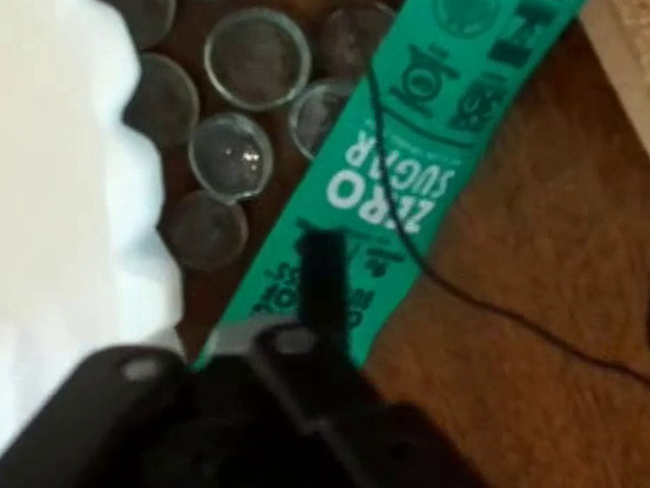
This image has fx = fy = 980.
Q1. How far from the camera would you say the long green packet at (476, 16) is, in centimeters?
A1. Its depth is about 16.3 cm.

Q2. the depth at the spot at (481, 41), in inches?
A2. It's about 6.5 in away.

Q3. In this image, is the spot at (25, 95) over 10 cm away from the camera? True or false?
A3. True.

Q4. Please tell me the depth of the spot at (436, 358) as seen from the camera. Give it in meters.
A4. 0.221 m or so.

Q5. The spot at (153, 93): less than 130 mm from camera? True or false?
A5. False.

